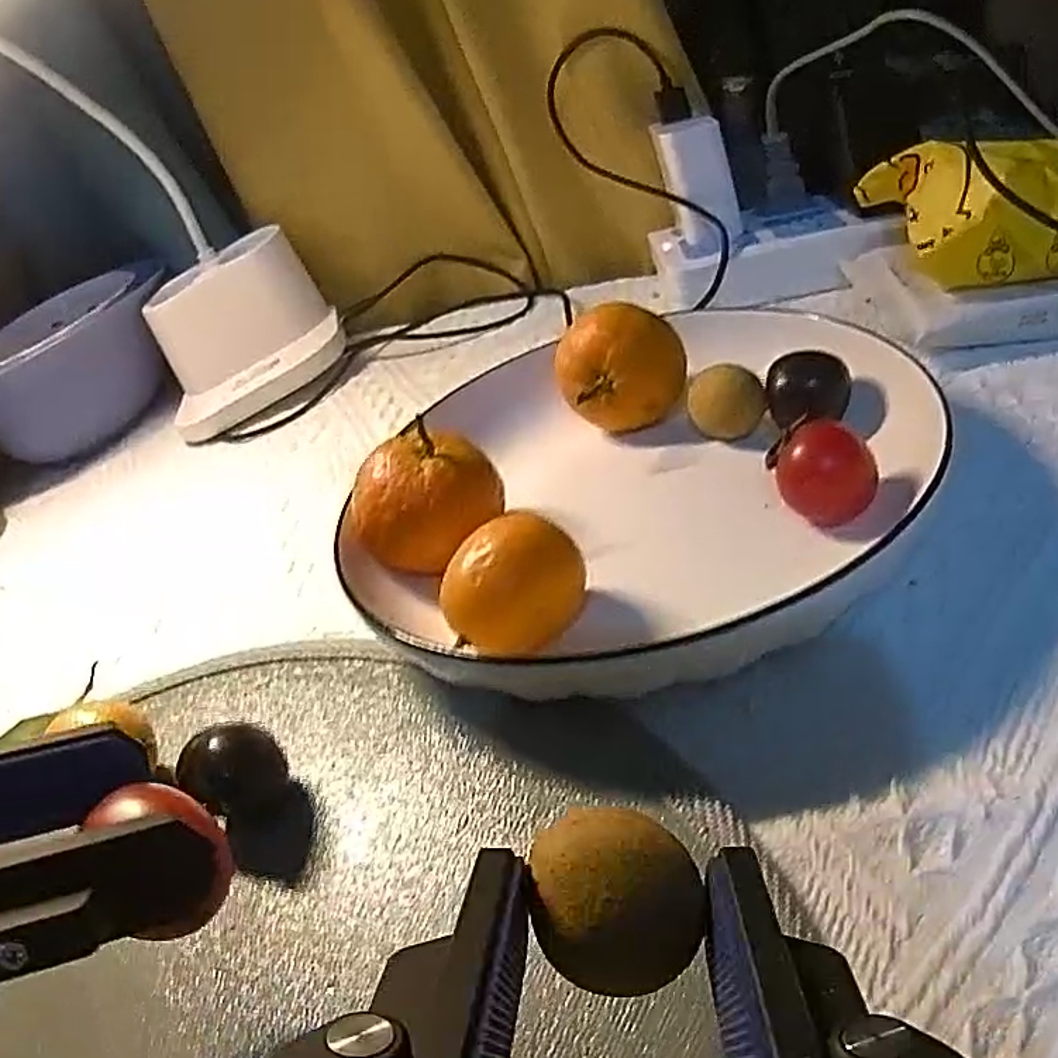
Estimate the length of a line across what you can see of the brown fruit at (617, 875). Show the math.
Actual size ≈ 2.7 cm
Edge pixels: (615, 806), (622, 998)
Size in pixels = √((622 − 615)² + (998 − 806)²) = 192 px
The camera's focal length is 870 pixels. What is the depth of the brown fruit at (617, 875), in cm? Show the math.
Distance = focal length × actual size / size in pixels = 870 × 2.7 / 192 = 12.2 cm
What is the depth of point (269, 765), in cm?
19.9
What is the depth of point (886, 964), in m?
0.144
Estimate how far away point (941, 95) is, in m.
0.313
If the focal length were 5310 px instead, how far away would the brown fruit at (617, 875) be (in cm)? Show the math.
Distance = focal length × actual size / size in pixels = 5310 × 2.7 / 192 = 74.7 cm
